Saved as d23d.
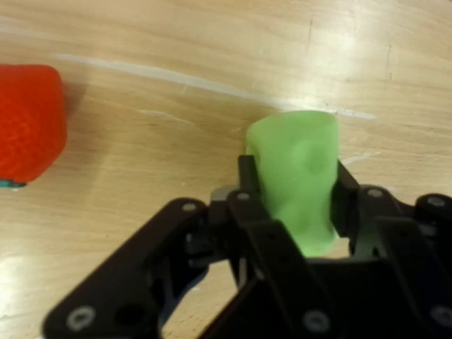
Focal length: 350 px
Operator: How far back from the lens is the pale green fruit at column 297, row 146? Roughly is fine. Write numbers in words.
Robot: One hundred forty millimetres
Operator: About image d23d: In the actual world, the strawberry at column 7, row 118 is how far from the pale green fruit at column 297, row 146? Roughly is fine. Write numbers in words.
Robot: One hundred five millimetres
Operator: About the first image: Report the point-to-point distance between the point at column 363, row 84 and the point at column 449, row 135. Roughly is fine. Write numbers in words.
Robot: Eighty-two millimetres
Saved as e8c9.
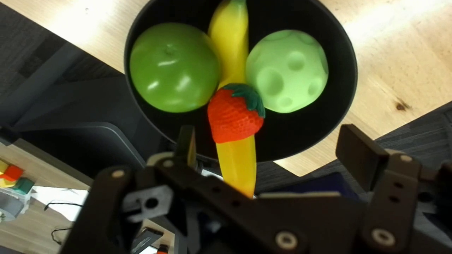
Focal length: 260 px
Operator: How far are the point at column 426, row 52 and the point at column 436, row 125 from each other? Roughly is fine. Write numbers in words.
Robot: One thousand four hundred ninety-one millimetres
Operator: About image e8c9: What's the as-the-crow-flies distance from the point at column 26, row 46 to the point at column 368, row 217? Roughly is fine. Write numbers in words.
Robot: One thousand six hundred two millimetres
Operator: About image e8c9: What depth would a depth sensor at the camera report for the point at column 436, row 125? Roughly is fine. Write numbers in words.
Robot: One thousand three hundred eighty-three millimetres
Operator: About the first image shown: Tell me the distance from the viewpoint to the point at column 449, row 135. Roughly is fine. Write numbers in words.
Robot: Two hundred twenty-nine millimetres
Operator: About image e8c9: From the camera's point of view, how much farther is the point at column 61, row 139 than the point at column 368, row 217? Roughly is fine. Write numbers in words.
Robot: One thousand forty-seven millimetres
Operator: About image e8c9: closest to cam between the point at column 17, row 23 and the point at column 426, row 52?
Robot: The point at column 426, row 52
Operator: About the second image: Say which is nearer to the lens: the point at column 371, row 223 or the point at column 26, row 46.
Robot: The point at column 371, row 223
